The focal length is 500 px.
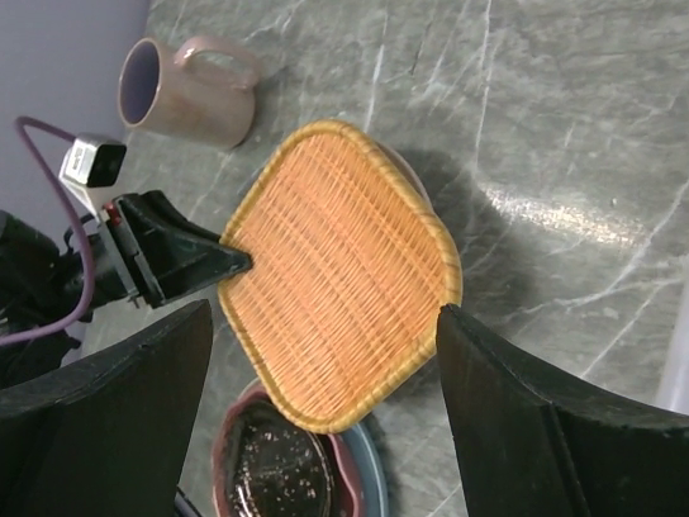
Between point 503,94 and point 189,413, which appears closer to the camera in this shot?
point 189,413

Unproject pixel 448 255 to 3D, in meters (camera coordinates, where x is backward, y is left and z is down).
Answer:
(-0.286, -0.060, -0.002)

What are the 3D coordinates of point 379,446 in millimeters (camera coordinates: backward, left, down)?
(-413, -29, 155)

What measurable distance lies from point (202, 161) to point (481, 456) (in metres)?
0.567

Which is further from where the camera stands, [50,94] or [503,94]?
[50,94]

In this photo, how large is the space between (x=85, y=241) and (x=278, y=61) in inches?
10.41

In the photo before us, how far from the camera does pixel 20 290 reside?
0.415 metres

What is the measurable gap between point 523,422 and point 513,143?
0.307m

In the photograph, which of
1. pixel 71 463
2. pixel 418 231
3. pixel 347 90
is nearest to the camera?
pixel 71 463

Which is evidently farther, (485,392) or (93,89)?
(93,89)

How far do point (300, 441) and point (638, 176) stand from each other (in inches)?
12.66

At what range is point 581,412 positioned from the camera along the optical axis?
69 millimetres

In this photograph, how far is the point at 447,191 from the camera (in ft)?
1.256

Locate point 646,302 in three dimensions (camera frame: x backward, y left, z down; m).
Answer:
(-0.293, -0.178, 0.026)

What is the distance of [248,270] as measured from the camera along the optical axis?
1.430 ft

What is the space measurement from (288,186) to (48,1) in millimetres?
526

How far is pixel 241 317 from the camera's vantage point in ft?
1.412

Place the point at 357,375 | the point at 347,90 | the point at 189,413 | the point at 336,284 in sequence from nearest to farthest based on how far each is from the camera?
the point at 189,413
the point at 357,375
the point at 336,284
the point at 347,90

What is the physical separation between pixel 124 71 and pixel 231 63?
0.356ft

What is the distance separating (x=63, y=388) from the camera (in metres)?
0.082

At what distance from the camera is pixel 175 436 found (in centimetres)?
11.6

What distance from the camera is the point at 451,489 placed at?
14.56 inches

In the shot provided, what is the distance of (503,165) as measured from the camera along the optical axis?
35.4 cm
